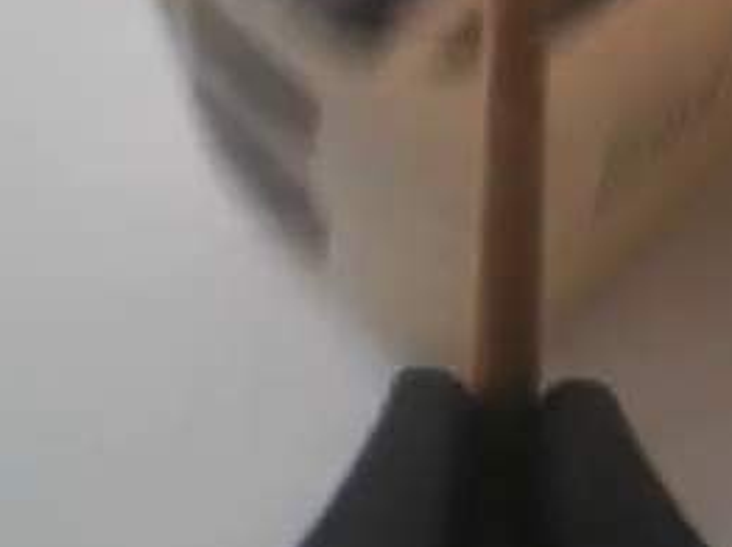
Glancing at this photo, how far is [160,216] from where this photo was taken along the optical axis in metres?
0.553

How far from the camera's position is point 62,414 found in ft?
1.662

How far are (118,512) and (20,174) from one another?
159 mm

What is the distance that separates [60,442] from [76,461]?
0.033 feet

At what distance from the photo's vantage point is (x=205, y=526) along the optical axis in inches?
18.73

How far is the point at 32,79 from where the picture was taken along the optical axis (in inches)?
23.74

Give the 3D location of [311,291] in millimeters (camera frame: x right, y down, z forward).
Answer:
(-19, 6, 503)

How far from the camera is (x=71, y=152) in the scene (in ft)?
1.893

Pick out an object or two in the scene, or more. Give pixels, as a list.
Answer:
- circle bin (417, 177)
- chopstick (509, 124)

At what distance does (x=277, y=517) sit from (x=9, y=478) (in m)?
0.095

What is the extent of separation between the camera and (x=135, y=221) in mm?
552

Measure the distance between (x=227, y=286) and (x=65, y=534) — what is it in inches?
4.14

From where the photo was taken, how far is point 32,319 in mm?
531

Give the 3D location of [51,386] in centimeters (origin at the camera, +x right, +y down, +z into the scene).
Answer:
(-11.1, 3.9, 51.4)

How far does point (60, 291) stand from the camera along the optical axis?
0.538 metres
